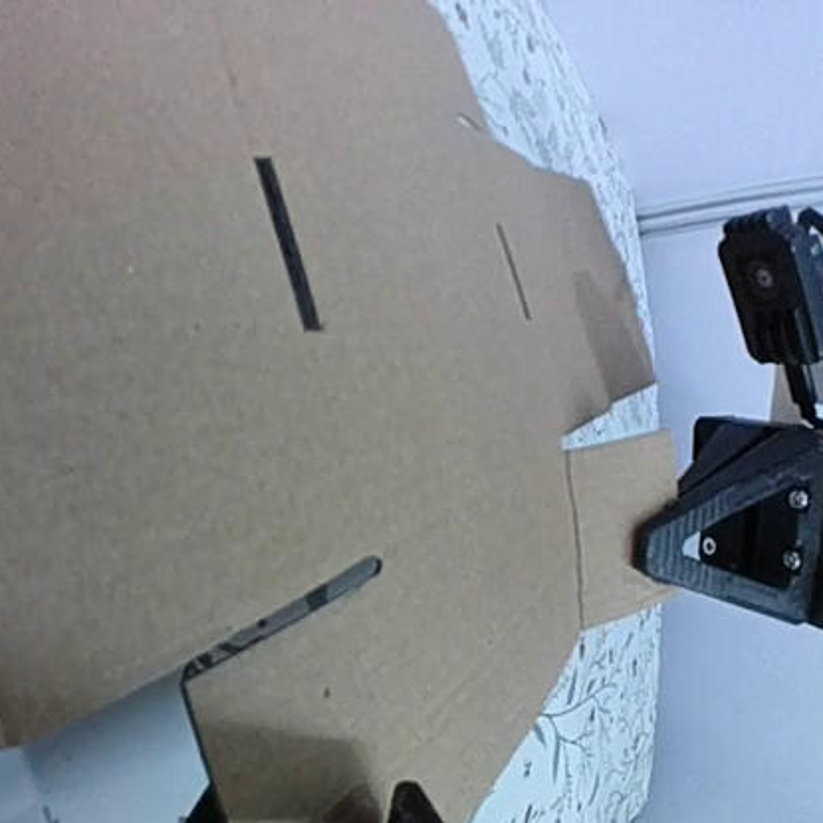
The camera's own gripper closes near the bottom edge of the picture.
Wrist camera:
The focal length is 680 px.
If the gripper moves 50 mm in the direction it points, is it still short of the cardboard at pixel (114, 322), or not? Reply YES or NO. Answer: NO.
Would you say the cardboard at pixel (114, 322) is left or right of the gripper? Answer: left
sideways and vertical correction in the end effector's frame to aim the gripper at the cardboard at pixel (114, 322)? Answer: 27 mm left and 68 mm up.
